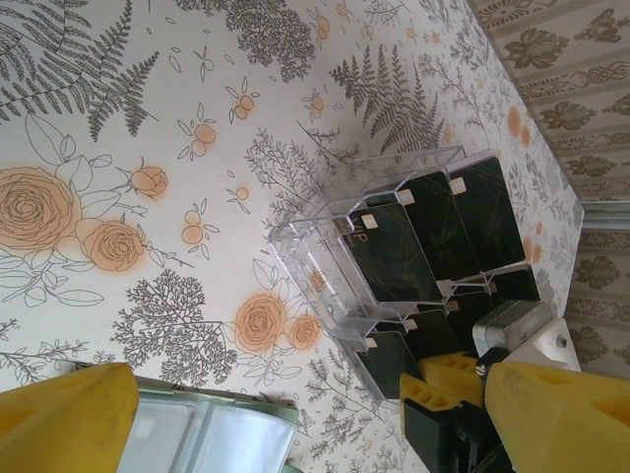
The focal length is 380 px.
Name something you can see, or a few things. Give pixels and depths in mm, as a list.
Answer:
- credit cards [394,256]: 282 mm

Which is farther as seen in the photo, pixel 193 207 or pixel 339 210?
pixel 339 210

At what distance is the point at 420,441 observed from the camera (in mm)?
254

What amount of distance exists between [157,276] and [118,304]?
2.4 centimetres

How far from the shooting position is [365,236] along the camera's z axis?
0.287 metres

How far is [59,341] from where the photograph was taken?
18.9 cm

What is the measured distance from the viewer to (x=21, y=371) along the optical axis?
0.179 m

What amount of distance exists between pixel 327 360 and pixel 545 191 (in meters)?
0.475

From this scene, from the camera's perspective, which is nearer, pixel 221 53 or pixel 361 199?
pixel 221 53

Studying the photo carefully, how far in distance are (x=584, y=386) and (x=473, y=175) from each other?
21.0 cm

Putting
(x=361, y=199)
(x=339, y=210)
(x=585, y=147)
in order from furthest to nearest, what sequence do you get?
1. (x=585, y=147)
2. (x=339, y=210)
3. (x=361, y=199)

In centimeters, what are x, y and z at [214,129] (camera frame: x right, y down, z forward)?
(-6.4, -6.6, 23.5)

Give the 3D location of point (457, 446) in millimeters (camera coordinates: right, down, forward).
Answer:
(86, 129, 235)

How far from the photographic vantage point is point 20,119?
0.174 meters

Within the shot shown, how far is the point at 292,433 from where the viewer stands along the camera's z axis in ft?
0.850

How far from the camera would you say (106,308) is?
20.2cm

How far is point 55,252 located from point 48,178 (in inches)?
1.41

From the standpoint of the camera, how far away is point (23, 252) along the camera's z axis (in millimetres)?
178
